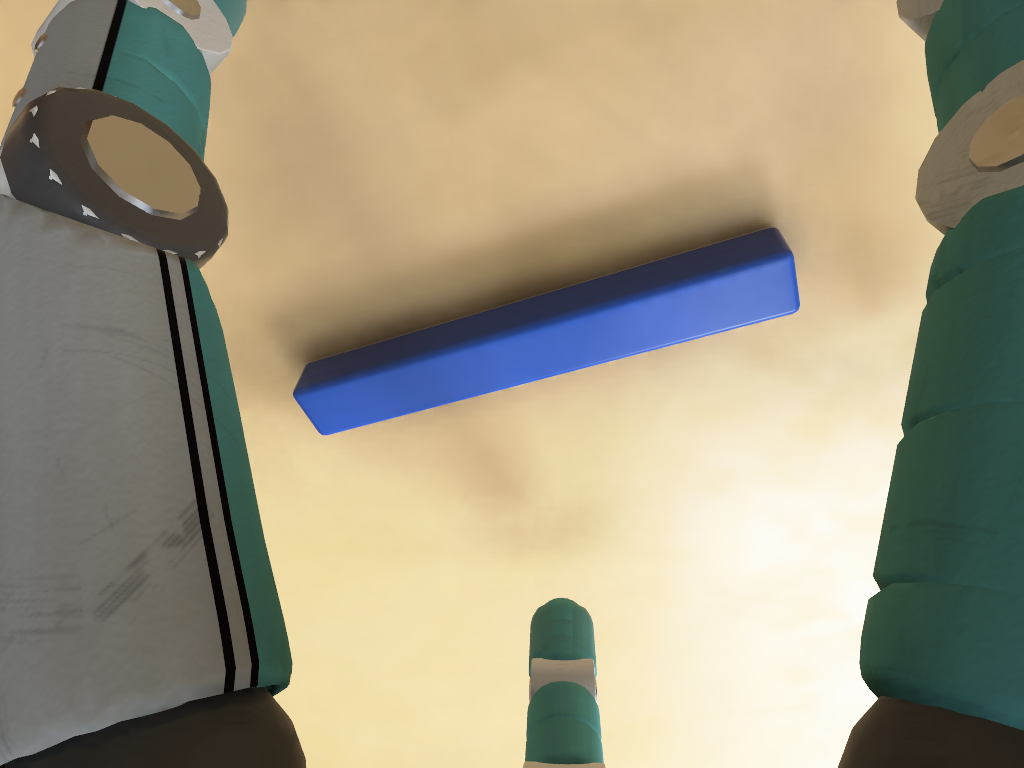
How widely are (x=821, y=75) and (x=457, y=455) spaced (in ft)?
0.420

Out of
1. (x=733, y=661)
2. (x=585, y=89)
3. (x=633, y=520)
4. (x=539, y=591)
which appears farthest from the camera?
(x=733, y=661)

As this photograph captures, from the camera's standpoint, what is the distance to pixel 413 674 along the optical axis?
0.273 metres

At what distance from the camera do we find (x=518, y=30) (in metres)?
0.128

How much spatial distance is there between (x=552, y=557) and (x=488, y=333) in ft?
0.322

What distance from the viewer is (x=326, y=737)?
0.311m

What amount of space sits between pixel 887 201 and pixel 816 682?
19.8cm

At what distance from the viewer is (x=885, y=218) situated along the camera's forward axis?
148mm

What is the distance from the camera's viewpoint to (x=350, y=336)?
0.173m

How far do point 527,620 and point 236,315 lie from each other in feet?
0.485

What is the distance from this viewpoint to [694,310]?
5.81 inches

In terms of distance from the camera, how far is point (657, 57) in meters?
0.130

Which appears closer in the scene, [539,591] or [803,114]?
[803,114]

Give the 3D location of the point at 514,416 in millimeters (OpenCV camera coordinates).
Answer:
(1, 9, 187)

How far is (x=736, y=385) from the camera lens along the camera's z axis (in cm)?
17.7

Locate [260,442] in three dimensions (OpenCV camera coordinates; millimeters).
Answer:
(-73, 17, 198)

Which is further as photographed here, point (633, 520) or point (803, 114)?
point (633, 520)

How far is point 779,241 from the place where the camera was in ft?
0.469

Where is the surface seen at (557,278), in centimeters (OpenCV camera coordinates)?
(1.1, -2.5, 16.0)

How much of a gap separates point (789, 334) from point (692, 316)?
34 millimetres

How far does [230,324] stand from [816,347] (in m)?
0.147

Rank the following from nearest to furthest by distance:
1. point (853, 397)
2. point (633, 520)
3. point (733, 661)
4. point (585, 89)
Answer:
point (585, 89) → point (853, 397) → point (633, 520) → point (733, 661)
